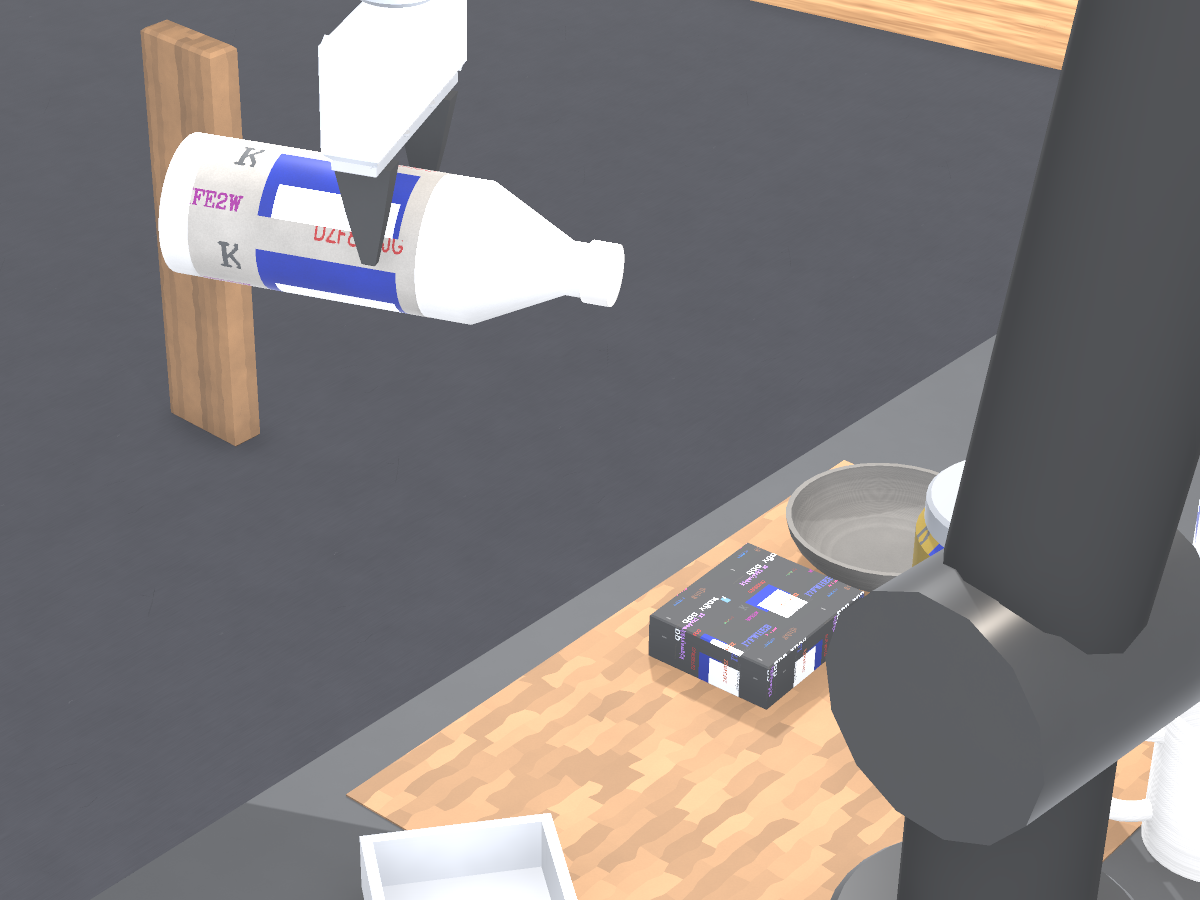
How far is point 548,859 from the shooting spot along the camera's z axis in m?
1.193

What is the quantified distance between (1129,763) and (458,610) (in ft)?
4.969

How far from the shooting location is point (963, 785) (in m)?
1.026

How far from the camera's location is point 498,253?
1228 mm

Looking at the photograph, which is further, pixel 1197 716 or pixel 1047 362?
pixel 1197 716

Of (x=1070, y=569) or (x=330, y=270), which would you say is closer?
(x=1070, y=569)

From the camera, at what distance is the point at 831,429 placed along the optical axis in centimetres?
307.9

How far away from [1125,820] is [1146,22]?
491mm

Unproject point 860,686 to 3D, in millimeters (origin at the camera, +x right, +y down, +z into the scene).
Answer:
(103, 94, 1049)

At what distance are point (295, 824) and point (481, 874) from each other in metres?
0.097

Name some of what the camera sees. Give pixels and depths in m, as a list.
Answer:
- bottle (424,250): 1.229 m
- mug (1171,797): 1.209 m

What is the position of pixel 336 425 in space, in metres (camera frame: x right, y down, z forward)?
(-0.306, -0.028, 3.069)

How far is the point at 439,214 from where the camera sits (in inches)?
48.41

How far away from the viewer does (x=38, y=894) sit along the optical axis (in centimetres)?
236.4

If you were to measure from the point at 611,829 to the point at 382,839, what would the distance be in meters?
0.117

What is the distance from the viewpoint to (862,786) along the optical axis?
1.275 m

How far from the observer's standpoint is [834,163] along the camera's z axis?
3700mm

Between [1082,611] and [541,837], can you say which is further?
[541,837]
